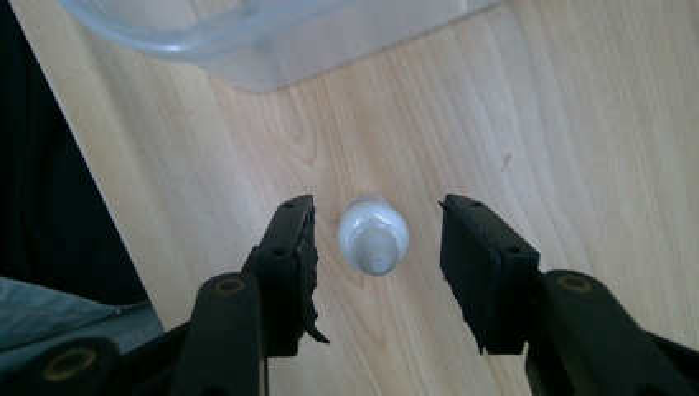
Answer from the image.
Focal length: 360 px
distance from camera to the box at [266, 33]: 188 millimetres
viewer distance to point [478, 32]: 189 millimetres
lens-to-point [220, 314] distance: 60 millimetres
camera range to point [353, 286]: 208 millimetres
